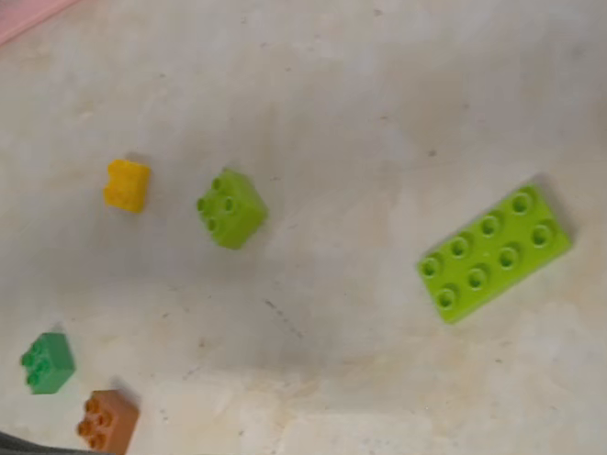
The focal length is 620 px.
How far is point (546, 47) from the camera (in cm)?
28.0
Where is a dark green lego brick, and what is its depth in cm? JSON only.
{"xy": [48, 360], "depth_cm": 45.5}
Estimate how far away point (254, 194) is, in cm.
36.4
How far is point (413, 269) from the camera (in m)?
0.309
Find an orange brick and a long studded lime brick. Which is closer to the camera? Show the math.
Orange brick: at (108, 414), depth ≈ 40.7 cm
Long studded lime brick: at (512, 242), depth ≈ 27.1 cm
Depths: 27.1 < 40.7
Answer: long studded lime brick
